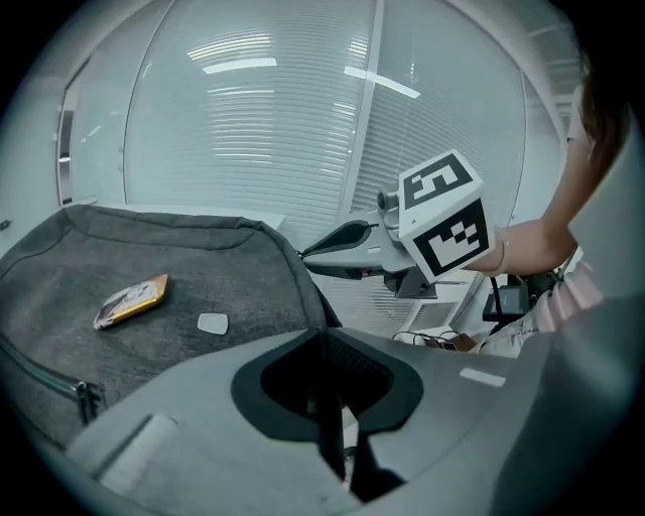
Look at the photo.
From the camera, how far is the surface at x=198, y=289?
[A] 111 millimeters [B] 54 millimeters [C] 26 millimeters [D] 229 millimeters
A
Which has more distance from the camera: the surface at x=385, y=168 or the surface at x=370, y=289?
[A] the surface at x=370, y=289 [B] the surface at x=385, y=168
A
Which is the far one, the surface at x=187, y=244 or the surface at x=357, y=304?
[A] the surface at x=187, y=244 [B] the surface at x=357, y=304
B
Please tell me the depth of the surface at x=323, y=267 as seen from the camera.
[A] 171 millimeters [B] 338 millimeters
A
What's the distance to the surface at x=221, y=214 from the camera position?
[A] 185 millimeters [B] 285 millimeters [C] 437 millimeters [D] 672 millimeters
C
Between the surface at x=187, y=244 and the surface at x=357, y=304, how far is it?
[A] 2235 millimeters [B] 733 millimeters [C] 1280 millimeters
B
